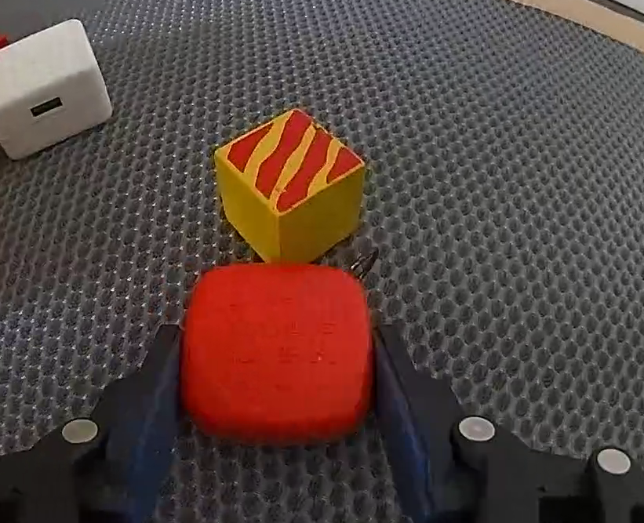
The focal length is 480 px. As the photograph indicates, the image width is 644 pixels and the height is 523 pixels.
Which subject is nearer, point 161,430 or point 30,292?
point 161,430

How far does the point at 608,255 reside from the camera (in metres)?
0.157

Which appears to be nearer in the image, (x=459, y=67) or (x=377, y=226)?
(x=377, y=226)

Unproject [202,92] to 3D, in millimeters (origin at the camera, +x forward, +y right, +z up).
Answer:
(195, -50, 72)

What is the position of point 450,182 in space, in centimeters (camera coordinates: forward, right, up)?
(17.1, 4.7, 2.8)

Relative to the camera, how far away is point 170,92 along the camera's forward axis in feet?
0.638

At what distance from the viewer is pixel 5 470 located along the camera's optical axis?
0.065 m

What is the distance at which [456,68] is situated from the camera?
0.206 meters

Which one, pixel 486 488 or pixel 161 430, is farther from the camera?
pixel 161 430

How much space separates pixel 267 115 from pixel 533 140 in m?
0.110

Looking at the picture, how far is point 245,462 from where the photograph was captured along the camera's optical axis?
0.404 ft

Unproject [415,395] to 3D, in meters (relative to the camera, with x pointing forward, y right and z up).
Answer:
(0.091, 0.018, -0.026)

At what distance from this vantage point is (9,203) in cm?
16.4

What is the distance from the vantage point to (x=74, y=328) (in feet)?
0.457

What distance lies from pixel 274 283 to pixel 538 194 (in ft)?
0.366

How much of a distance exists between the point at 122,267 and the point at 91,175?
4.7 centimetres

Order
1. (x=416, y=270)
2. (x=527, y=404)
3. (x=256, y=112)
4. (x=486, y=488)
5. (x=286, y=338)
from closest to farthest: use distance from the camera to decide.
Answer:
(x=486, y=488)
(x=286, y=338)
(x=527, y=404)
(x=416, y=270)
(x=256, y=112)

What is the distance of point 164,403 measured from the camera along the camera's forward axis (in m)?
0.091

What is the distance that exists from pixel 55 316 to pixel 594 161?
0.215 meters

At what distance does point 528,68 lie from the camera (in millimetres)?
209

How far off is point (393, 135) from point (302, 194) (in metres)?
0.074

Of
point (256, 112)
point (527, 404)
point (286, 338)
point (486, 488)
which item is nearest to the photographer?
point (486, 488)

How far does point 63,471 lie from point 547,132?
0.204 meters
